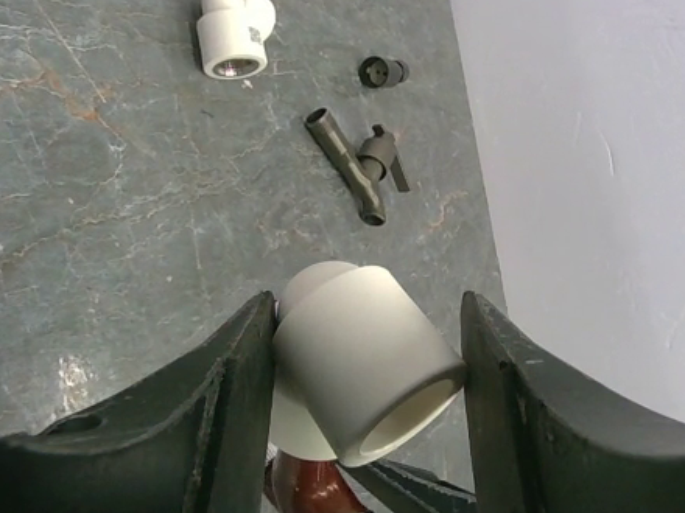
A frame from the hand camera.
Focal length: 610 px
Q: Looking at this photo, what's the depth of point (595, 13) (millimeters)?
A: 800mm.
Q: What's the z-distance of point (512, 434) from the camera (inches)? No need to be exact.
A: 4in.
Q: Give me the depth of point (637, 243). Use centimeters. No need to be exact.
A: 76cm.
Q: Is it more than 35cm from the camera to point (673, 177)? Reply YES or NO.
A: YES.
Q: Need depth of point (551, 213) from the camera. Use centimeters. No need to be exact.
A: 82cm.
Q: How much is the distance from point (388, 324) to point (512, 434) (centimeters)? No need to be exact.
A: 5cm.
